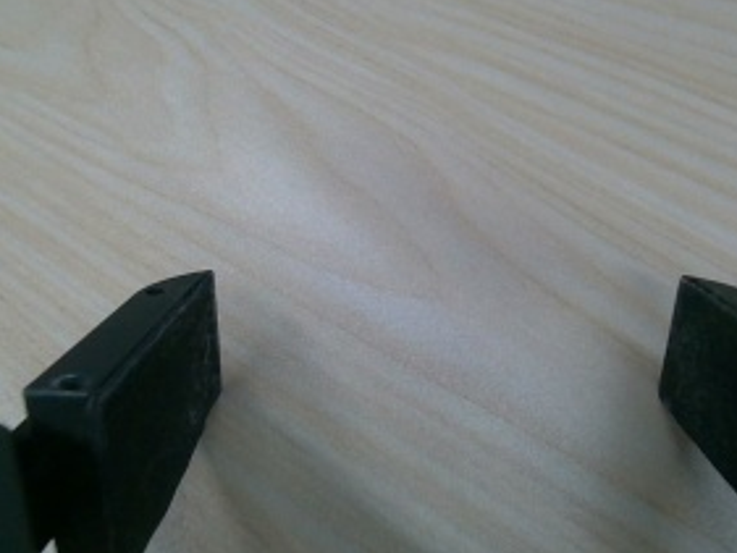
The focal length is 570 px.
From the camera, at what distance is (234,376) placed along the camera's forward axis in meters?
0.11

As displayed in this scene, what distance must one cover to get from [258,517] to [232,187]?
6.8 centimetres

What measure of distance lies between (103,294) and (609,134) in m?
0.12

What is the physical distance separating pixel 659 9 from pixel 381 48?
0.251 ft

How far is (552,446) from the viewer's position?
0.322 feet

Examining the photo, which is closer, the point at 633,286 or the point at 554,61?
the point at 633,286

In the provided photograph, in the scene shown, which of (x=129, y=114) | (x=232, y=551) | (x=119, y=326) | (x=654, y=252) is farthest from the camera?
(x=129, y=114)

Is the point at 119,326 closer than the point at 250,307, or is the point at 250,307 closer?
the point at 119,326

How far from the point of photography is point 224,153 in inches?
5.13

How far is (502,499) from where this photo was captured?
9.5 centimetres

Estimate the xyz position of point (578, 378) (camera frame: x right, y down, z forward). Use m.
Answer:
(0.038, 0.019, 0.104)

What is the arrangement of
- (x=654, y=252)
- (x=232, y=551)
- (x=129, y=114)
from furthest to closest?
(x=129, y=114), (x=654, y=252), (x=232, y=551)

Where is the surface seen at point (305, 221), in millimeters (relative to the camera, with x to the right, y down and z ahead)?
(-13, -12, 121)

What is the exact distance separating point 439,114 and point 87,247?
83 mm

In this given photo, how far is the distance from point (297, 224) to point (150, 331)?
0.178 ft

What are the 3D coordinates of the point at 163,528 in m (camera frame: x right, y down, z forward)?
(-0.033, 0.041, 0.095)

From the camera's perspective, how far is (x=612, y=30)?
146 millimetres

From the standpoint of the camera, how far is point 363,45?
5.71 inches

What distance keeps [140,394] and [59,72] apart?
0.11 m

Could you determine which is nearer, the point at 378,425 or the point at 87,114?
the point at 378,425

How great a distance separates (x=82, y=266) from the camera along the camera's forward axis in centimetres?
11.8

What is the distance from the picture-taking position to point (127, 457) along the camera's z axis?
0.210 ft

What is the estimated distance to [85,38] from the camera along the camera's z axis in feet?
0.49
